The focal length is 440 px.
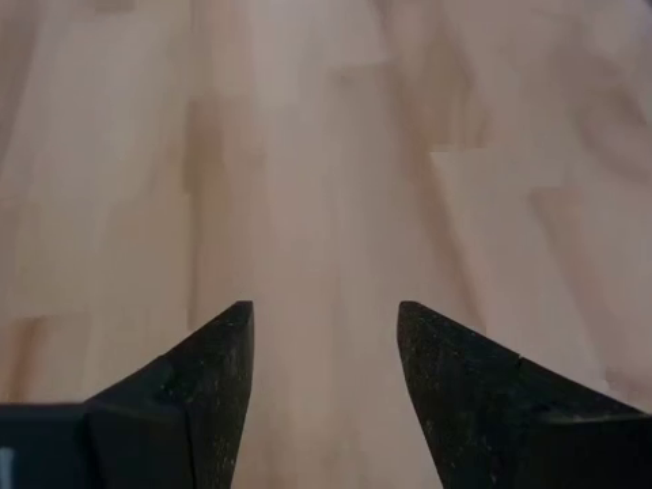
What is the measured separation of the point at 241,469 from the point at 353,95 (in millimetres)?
217

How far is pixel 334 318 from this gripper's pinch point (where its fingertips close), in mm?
97

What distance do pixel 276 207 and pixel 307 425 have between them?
0.363 feet

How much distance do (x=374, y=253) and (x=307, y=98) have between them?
11.4cm

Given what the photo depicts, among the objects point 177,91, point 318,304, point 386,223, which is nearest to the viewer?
point 318,304

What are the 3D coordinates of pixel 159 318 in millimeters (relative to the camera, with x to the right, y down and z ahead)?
(-78, 35, 200)

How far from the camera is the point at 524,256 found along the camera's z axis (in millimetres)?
227

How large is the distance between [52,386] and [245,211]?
121 mm

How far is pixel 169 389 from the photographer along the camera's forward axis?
6.2 centimetres

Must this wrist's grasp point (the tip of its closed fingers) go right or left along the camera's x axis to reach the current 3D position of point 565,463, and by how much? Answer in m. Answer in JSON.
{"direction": "right", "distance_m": 0.027}

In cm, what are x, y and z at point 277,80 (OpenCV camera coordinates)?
(-3.1, -10.5, 28.2)

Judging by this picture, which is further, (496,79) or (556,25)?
(556,25)

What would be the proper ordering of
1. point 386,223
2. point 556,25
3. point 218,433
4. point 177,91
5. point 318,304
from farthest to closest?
point 556,25
point 177,91
point 386,223
point 318,304
point 218,433

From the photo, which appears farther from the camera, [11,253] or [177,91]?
[177,91]

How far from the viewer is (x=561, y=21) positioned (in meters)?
0.323

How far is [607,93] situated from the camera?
28.8 centimetres

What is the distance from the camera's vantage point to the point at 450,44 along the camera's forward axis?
30.6 centimetres

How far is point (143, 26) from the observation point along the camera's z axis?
1.006 ft

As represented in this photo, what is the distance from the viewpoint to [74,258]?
21.3 centimetres

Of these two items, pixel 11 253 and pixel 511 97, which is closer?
pixel 11 253

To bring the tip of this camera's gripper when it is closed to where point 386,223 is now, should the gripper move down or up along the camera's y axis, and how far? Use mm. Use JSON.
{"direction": "up", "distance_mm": 31}

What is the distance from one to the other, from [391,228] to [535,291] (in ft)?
0.244

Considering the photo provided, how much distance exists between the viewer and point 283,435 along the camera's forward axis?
17.9 cm

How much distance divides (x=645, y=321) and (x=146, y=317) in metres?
0.232

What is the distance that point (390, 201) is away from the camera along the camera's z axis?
9.44 inches

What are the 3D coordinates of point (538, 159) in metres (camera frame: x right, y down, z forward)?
(0.120, -0.048, 0.259)

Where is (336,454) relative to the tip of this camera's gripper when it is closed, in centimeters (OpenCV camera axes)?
(0.2, 6.4, 6.7)
